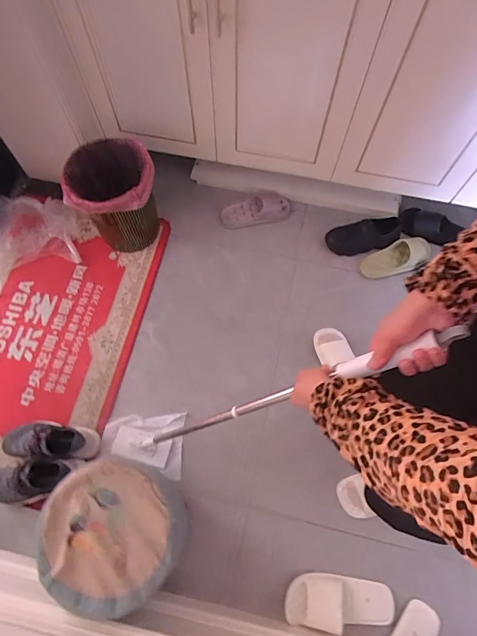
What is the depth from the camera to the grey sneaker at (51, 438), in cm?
103.5
